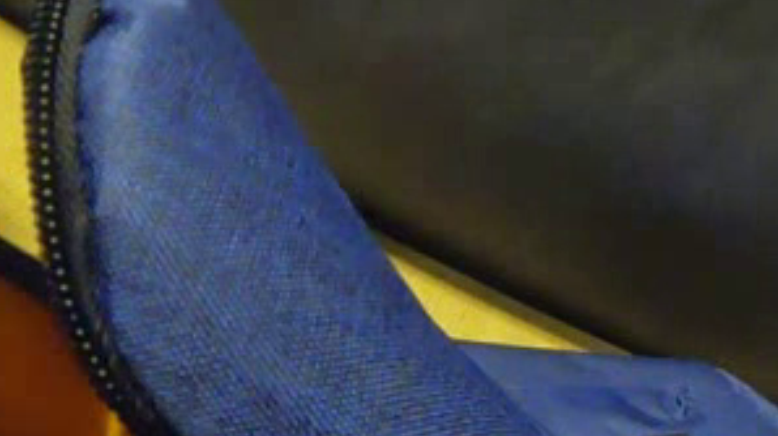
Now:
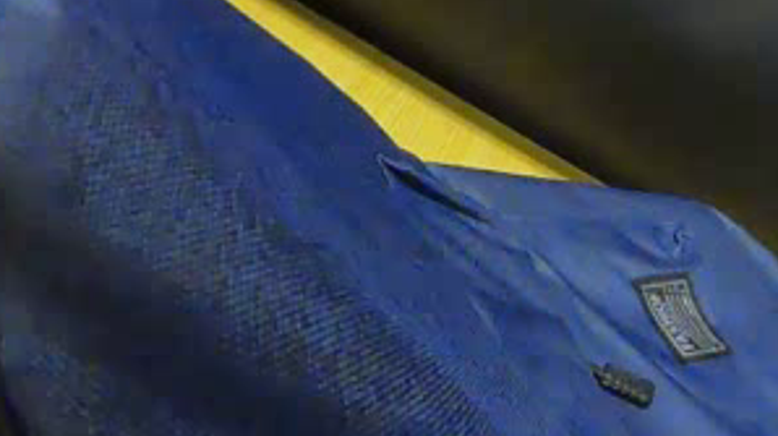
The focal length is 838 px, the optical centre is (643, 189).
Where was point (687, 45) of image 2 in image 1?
[682, 206]
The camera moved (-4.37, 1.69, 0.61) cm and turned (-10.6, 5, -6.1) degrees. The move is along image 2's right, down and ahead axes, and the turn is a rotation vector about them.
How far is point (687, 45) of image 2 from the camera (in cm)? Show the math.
Same point in image 1: (682, 206)
Lens distortion: too large to triangulate
Depth by eye ≈ 49.9 cm
